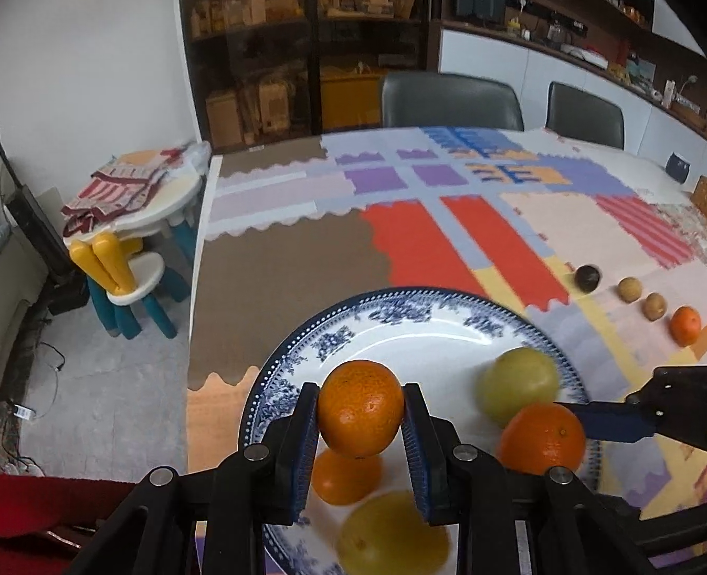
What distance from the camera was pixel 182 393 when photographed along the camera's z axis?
3.099 ft

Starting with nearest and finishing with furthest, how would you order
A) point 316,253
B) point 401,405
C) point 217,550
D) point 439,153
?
1. point 217,550
2. point 401,405
3. point 316,253
4. point 439,153

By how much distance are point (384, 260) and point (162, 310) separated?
1103 millimetres

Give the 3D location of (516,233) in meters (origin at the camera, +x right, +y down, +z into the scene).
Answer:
(0.172, -0.060, 0.309)

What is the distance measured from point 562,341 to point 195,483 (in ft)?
0.831

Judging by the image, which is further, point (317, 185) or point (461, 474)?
point (317, 185)

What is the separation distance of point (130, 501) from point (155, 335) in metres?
1.299

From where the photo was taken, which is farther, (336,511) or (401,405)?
(336,511)

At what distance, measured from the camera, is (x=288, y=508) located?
0.060 meters

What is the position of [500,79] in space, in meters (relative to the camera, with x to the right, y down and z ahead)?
(0.547, -0.805, 0.947)

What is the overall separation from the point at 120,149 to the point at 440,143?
4.600 ft

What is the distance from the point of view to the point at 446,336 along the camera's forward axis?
8.37 inches

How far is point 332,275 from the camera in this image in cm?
26.6

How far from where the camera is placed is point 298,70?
3.199 feet

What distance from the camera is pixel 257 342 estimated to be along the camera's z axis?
0.715 ft

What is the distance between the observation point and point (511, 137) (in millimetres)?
556

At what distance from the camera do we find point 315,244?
295 millimetres

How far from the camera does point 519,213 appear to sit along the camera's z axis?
1.113 ft

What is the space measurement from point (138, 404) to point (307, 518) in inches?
43.38

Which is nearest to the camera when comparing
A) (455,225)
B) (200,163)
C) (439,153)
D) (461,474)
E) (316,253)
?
(461,474)

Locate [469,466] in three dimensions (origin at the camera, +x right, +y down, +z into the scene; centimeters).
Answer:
(2.9, 4.4, 6.7)

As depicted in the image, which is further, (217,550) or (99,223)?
(99,223)

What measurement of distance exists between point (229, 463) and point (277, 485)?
0.014 metres
